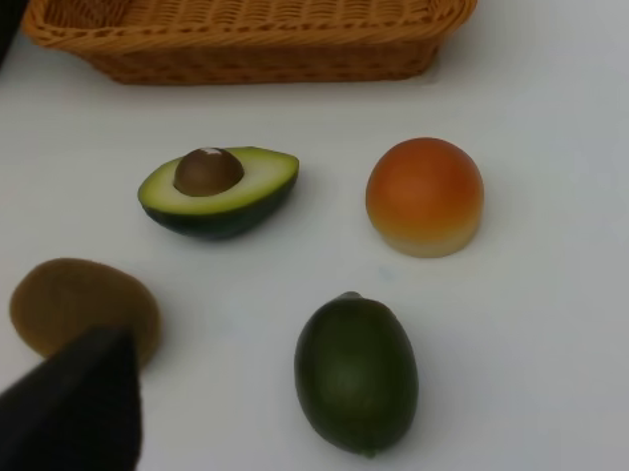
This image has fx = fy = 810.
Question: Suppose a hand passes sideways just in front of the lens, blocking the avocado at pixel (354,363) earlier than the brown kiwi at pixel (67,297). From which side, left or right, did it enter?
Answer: Right.

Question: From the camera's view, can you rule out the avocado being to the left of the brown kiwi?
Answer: Yes.

